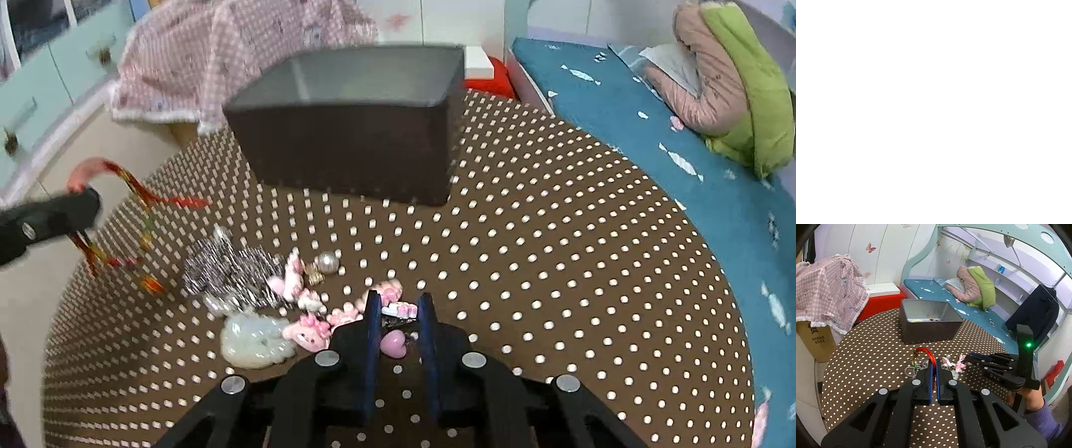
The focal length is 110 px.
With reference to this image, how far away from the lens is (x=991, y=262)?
127.8cm

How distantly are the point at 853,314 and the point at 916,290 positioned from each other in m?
0.76

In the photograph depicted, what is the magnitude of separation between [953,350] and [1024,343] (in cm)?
18.0

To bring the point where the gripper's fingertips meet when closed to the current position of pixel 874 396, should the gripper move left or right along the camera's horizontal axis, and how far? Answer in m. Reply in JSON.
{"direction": "left", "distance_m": 0.042}

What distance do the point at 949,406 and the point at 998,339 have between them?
100.8 centimetres

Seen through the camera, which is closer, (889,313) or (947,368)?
(947,368)

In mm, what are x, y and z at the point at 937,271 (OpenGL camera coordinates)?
(51, 1033, -1508)

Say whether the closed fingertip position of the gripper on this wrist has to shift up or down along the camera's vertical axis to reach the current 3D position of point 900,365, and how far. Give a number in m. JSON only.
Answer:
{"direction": "down", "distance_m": 0.027}

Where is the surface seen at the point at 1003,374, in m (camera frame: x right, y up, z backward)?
(0.115, -0.067, -0.141)

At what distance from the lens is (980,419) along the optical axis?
0.05 m

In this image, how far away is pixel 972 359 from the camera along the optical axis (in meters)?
0.22

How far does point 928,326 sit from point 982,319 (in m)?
1.11

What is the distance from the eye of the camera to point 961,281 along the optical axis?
1293 millimetres

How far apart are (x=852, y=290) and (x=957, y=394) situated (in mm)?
1124

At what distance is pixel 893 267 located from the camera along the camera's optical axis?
109.7 centimetres

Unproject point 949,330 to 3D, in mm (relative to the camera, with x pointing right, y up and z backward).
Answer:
(38, 10, -263)

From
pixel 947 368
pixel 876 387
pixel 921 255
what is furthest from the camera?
pixel 921 255

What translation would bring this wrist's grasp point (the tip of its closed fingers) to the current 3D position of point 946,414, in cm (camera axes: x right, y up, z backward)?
(2.3, -11.0, -2.1)

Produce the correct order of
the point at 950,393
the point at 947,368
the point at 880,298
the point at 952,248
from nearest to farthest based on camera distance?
the point at 950,393 → the point at 947,368 → the point at 880,298 → the point at 952,248

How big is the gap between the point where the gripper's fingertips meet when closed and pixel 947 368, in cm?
10.4

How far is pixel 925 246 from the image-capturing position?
1062 millimetres

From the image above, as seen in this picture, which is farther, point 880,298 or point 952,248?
point 952,248

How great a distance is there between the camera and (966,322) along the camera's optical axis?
1.289 feet

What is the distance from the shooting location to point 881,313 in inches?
11.37

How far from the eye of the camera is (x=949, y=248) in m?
1.25

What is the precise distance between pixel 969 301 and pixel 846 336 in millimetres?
1335

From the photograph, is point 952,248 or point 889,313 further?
point 952,248
